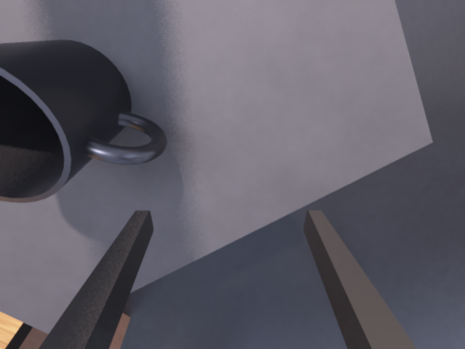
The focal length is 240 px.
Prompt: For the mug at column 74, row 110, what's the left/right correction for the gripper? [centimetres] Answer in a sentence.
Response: To be in line with the mug at column 74, row 110, the fingertips should slide 7.4cm to the left.

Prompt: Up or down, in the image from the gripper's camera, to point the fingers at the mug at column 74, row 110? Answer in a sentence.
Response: For pointing at the mug at column 74, row 110, the required shift in the wrist image is up.

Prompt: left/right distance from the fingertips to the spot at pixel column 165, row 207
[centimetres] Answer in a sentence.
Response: The left/right gap between the gripper fingers and the spot at pixel column 165, row 207 measures 6.3cm to the left.

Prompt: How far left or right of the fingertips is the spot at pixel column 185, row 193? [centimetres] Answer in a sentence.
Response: For the fingers to line up with the spot at pixel column 185, row 193, the hand should shift 4.1cm to the left.

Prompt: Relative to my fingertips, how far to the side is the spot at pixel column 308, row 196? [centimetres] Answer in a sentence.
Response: The TCP must translate sideways to align with the spot at pixel column 308, row 196, by 7.6cm to the right.

